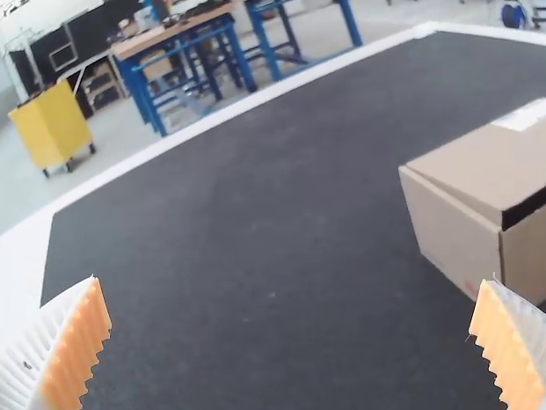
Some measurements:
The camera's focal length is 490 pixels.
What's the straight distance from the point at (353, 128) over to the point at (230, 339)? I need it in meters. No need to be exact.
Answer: That's roughly 0.42 meters.
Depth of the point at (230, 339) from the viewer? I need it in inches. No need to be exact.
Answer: Roughly 16 inches from the viewpoint.
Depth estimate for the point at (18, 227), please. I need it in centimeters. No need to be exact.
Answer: I'd say 97 centimeters.
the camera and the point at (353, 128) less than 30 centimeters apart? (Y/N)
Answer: N
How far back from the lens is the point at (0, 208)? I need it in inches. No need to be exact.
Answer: The depth is 185 inches.
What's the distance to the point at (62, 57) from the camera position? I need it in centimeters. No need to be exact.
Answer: Approximately 702 centimeters.
